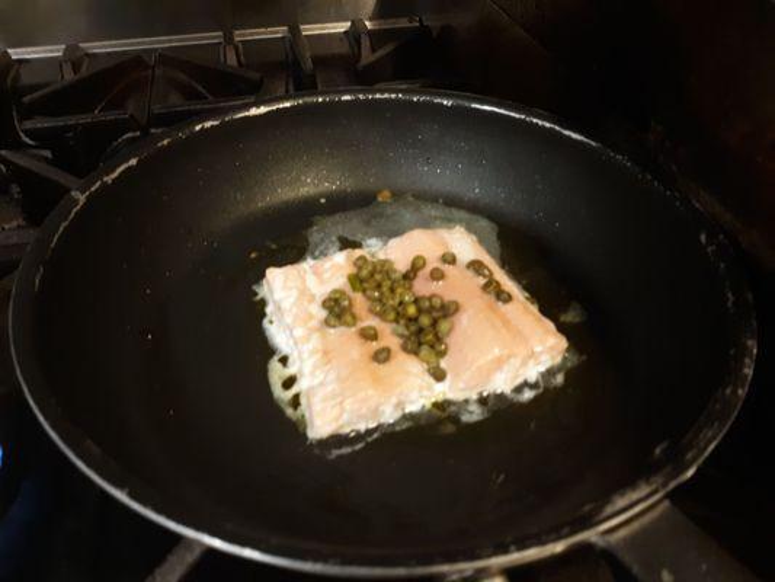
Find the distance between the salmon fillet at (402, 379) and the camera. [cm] 42.3
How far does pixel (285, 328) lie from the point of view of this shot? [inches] 17.5
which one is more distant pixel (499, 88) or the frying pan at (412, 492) pixel (499, 88)
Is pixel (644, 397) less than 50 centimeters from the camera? Yes
